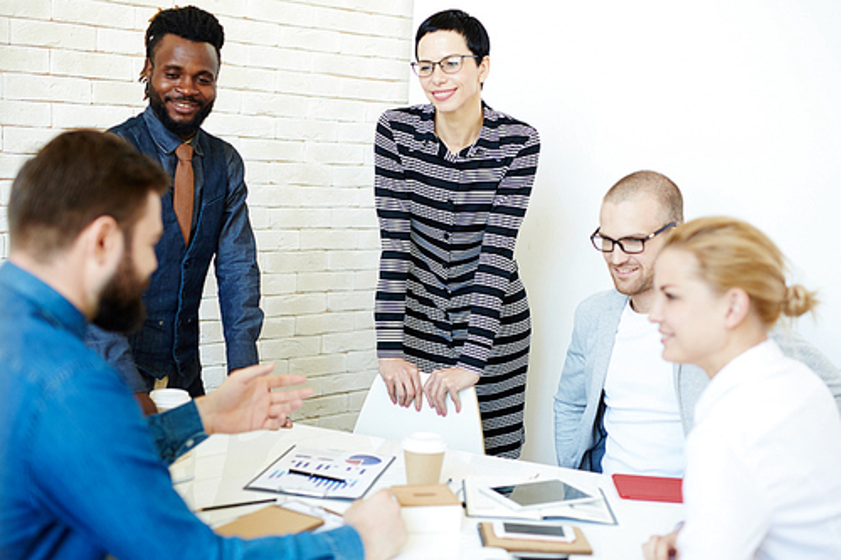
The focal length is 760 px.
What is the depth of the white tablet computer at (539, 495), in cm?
146.1
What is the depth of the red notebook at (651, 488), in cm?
154.6
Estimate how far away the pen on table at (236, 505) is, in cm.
139.6
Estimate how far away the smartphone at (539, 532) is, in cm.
129.8
